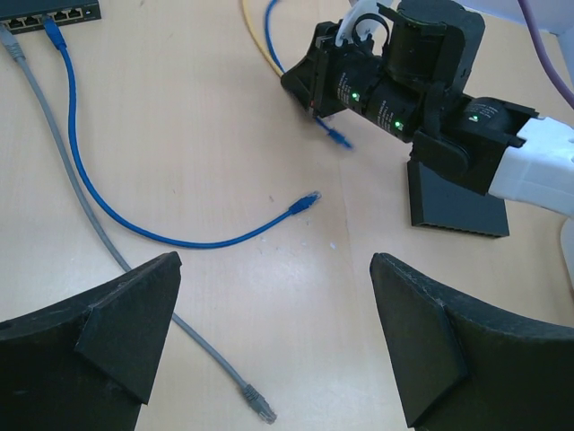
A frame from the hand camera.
Of the spot at pixel (540, 75) and the spot at pixel (446, 210), the one sitting further away is the spot at pixel (540, 75).
In camera coordinates, the spot at pixel (387, 117) has a depth of 341 mm.
Between the spot at pixel (0, 135) and the spot at pixel (135, 396), the one closer to the camera is the spot at pixel (135, 396).
Along the camera's viewing axis, the spot at pixel (51, 82) is 368 mm out.
Looking through the camera, the spot at pixel (403, 337) is about 112 mm away.
Taking depth into account, the spot at pixel (446, 210) and the spot at pixel (135, 396) are 460 mm apart.
